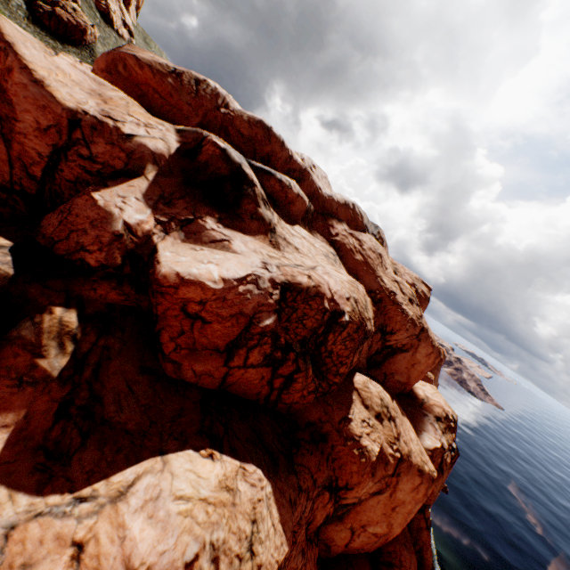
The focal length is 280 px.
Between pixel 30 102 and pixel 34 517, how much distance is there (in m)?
19.5

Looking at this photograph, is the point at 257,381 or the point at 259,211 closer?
the point at 257,381

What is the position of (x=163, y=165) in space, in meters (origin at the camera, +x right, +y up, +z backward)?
(-8.34, 8.22, -19.56)

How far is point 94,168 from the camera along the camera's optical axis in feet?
56.2

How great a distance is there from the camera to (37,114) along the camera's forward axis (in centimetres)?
1588

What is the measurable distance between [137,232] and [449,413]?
4188cm

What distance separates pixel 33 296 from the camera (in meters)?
12.7

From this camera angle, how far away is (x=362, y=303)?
21.7 m

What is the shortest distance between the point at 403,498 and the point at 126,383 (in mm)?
24664

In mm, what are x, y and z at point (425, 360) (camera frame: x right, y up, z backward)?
(17919, -9614, -36406)

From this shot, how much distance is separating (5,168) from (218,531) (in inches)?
859

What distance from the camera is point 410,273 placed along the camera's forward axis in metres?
43.6

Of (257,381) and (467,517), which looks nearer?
(257,381)

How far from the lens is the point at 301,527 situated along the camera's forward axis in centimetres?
1709

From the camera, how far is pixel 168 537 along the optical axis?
31.6 feet

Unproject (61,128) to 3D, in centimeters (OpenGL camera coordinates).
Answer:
(-1292, 905, -1650)

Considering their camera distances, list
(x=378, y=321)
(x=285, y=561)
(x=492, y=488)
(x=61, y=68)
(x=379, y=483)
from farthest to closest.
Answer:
1. (x=492, y=488)
2. (x=378, y=321)
3. (x=379, y=483)
4. (x=61, y=68)
5. (x=285, y=561)

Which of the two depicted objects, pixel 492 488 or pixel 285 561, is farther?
pixel 492 488

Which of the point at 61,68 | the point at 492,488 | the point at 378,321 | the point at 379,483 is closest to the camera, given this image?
the point at 61,68

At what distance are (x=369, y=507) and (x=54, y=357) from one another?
985 inches

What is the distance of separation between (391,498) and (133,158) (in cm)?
3197

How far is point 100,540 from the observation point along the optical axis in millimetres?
8836

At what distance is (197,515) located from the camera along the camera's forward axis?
1045 centimetres
